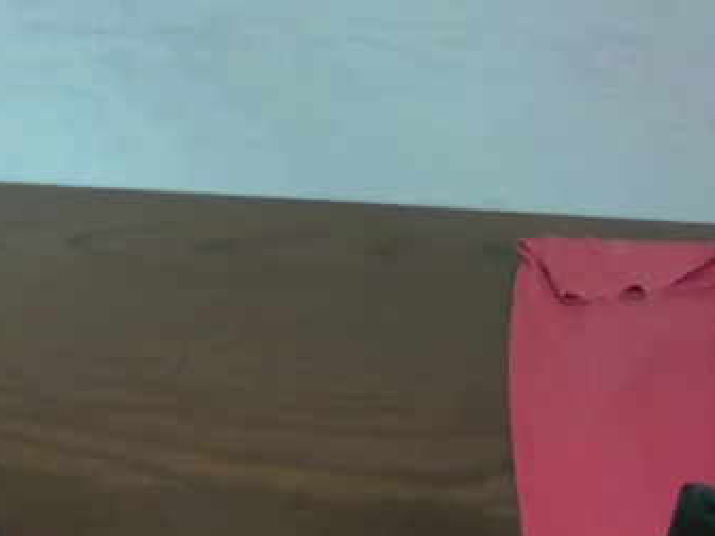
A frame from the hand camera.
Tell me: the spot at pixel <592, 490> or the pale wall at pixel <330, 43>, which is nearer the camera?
spot at pixel <592, 490>

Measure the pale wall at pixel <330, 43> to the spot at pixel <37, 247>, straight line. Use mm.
273

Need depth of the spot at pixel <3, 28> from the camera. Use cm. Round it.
55

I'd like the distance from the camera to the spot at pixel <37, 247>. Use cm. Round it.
51

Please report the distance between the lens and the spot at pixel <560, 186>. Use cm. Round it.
58

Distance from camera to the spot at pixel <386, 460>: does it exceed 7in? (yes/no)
Yes.

